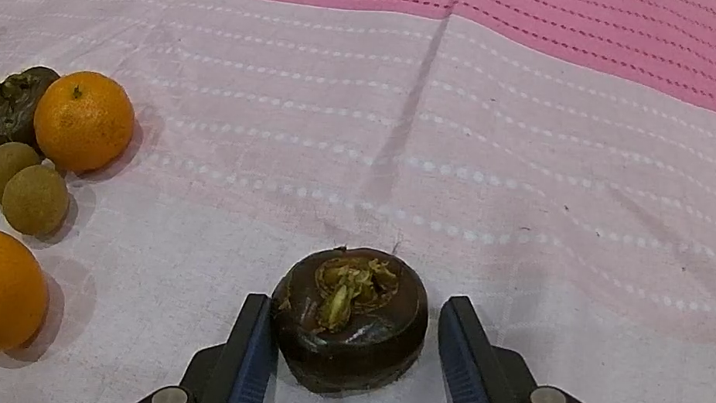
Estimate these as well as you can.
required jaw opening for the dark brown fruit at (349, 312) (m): 0.04
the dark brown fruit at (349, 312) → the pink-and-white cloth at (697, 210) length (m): 0.14
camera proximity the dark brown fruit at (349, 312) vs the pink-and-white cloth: dark brown fruit
